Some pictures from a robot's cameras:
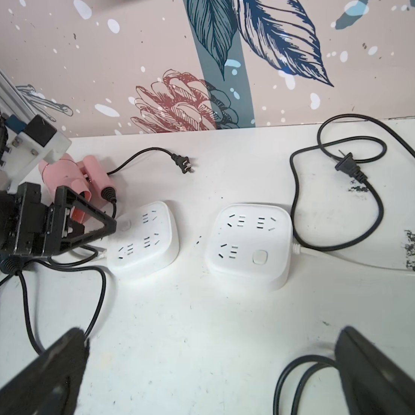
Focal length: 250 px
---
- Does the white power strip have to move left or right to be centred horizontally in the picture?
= right
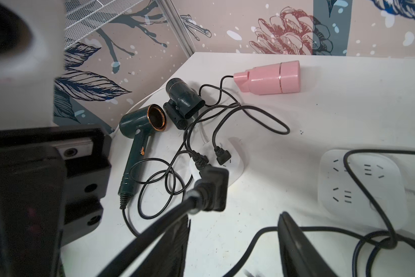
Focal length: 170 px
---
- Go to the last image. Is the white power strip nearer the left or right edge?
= right
